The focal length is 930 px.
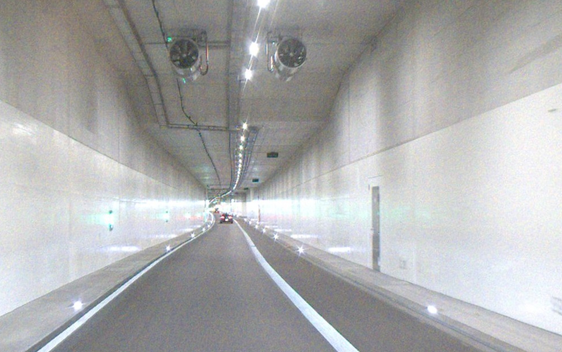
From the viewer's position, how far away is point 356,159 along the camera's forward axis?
2904cm

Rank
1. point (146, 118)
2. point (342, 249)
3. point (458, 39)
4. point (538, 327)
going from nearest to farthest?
point (538, 327), point (458, 39), point (342, 249), point (146, 118)

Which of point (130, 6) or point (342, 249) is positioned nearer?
point (130, 6)

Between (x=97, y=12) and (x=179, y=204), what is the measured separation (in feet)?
136

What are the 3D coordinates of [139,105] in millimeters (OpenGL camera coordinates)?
(-5259, 2479, -34268)

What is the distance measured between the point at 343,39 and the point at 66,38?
865 cm

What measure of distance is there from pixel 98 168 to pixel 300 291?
8471 mm

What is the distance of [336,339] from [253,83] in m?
21.7

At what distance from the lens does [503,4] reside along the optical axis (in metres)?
14.0

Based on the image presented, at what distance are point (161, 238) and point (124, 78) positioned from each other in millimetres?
17228

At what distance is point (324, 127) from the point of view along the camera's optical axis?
37.6 meters

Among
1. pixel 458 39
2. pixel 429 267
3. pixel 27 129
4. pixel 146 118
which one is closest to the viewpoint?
pixel 27 129

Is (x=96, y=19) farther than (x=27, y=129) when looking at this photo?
Yes

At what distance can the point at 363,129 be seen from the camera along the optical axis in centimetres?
2737

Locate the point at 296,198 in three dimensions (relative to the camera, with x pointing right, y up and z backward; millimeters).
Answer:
(898, -1229, -54726)

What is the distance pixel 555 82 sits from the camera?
12144mm

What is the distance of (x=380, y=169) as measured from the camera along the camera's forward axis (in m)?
24.9

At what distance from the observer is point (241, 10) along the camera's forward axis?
68.5ft

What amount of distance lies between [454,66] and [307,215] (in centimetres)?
3008

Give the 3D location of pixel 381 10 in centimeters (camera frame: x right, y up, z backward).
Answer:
(237, 373, -2226)

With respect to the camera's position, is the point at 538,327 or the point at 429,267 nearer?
the point at 538,327

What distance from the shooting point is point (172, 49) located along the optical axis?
23377mm

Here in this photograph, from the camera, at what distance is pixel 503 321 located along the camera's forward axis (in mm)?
12795
